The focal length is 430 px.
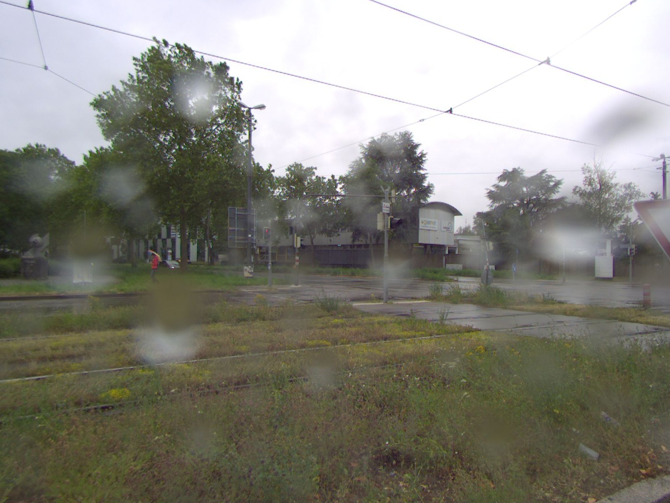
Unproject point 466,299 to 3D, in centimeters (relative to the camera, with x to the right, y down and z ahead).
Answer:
(453, 158, 1473)

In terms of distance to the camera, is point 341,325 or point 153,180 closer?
point 341,325

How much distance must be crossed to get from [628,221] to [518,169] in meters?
79.2

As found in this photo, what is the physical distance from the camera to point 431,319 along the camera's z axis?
925cm

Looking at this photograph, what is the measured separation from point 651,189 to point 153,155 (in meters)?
49.3

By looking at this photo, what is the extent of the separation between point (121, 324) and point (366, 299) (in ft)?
26.1

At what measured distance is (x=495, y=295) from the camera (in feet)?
48.8

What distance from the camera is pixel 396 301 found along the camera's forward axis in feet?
44.8

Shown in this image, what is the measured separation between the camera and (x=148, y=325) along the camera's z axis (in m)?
8.46

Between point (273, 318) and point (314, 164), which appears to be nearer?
point (273, 318)

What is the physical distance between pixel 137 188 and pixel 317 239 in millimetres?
39159

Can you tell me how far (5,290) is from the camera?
14011mm

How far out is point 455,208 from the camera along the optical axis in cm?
6486

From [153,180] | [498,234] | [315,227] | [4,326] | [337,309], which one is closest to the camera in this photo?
[4,326]

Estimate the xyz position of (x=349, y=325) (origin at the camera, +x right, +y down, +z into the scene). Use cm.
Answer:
(30, 143, 864)

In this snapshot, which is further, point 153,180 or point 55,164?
point 55,164

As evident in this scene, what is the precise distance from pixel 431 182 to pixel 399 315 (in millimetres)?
49366

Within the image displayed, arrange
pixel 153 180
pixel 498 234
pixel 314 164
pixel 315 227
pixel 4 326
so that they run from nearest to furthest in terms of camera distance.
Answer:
1. pixel 4 326
2. pixel 153 180
3. pixel 498 234
4. pixel 314 164
5. pixel 315 227

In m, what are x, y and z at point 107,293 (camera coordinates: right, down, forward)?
(-8.22, 1.45, 15.40)

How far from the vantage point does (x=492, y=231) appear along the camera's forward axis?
1990 inches

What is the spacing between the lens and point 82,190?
4107cm

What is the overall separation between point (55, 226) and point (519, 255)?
54740mm

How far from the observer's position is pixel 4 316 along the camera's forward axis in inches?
325
